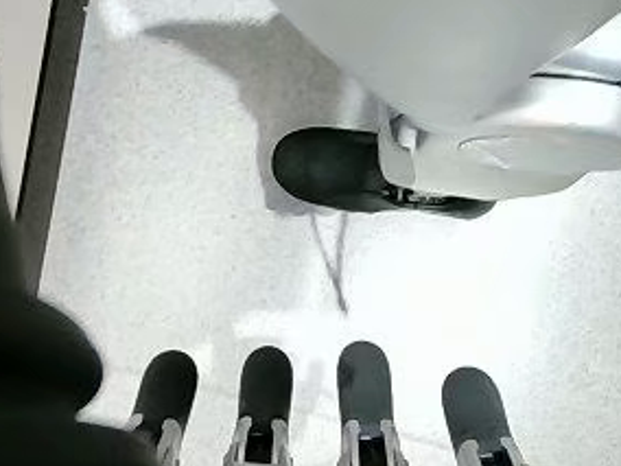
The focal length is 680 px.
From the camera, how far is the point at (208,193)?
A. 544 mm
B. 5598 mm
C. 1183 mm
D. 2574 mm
A.
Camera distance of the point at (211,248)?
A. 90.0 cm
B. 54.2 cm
B.
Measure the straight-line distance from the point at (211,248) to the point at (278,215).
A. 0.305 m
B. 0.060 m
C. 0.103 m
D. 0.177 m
B.
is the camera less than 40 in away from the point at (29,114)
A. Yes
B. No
A.
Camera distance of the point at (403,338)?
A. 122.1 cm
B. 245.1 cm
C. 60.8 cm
C.
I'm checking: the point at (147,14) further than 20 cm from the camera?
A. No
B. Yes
B.
